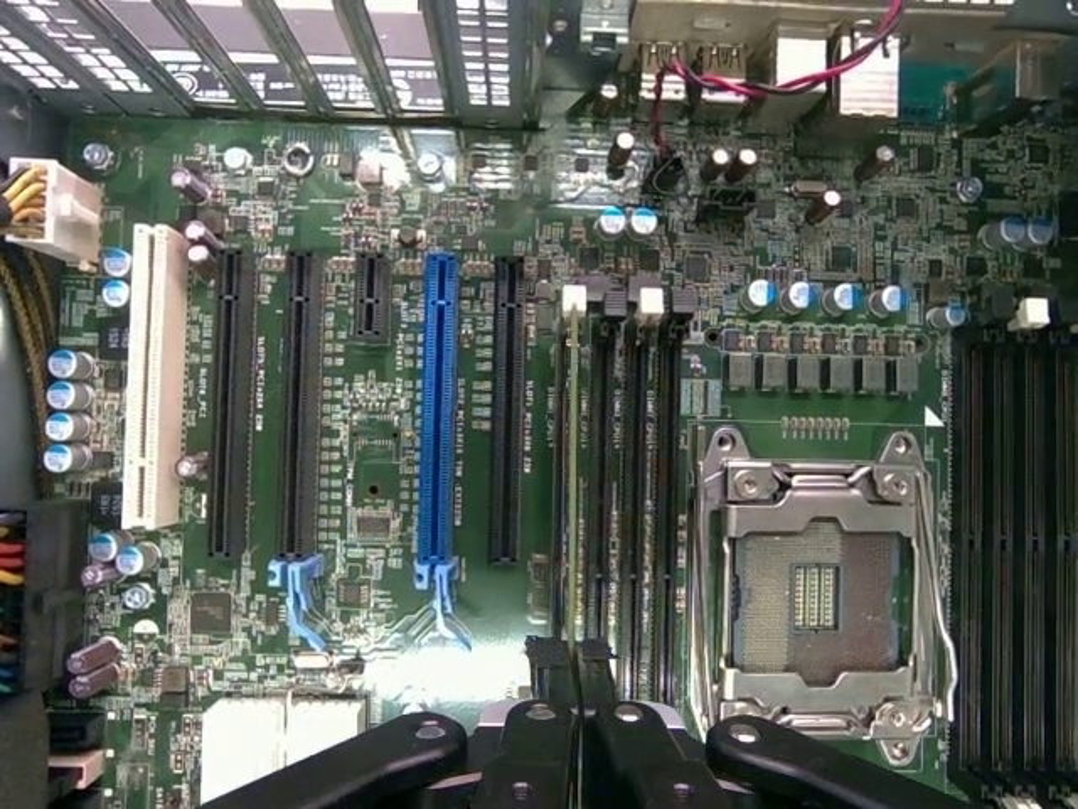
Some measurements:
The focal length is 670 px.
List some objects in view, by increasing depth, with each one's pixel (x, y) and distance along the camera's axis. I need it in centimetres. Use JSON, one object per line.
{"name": "white power connector", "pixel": [69, 231], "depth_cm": 18.5}
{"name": "white PCI slot", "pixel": [157, 342], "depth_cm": 18.7}
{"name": "blue silver capacitor", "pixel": [63, 395], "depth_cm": 19.0}
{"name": "blue silver capacitor", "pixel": [64, 363], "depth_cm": 19.0}
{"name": "blue silver capacitor", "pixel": [105, 546], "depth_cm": 19.0}
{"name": "blue silver capacitor", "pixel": [138, 558], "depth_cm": 19.0}
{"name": "blue PCIe slot", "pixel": [435, 562], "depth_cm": 19.1}
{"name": "blue silver capacitor", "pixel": [113, 262], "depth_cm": 19.2}
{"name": "black RAM slot", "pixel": [229, 459], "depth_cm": 19.5}
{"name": "black RAM slot", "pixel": [373, 278], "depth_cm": 19.6}
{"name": "green computer motherboard", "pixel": [607, 327], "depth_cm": 19.6}
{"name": "black RAM slot", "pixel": [672, 332], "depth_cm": 19.7}
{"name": "black PCIe slot", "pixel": [302, 349], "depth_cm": 19.9}
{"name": "black PCIe slot", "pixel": [509, 321], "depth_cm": 20.0}
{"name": "black PCIe slot", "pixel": [639, 342], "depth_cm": 20.1}
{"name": "black PCIe slot", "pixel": [603, 346], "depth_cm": 20.1}
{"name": "silver CPU socket", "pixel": [826, 616], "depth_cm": 20.2}
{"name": "black RAM slot", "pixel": [1014, 563], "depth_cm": 20.4}
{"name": "blue silver capacitor", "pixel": [1004, 233], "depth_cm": 20.7}
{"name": "blue silver capacitor", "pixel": [1040, 233], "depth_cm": 20.8}

